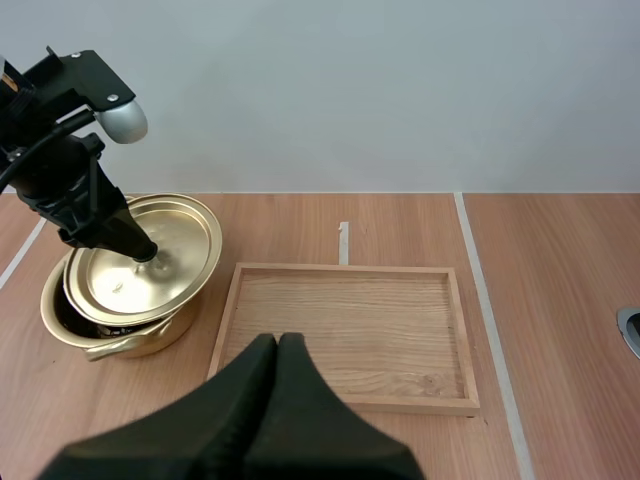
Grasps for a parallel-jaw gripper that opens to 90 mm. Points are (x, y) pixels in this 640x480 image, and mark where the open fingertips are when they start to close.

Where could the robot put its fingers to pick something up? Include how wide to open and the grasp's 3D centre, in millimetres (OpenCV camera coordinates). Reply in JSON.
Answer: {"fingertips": [[358, 290], [369, 259]], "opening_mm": 47, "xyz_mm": [50, 38, 467]}

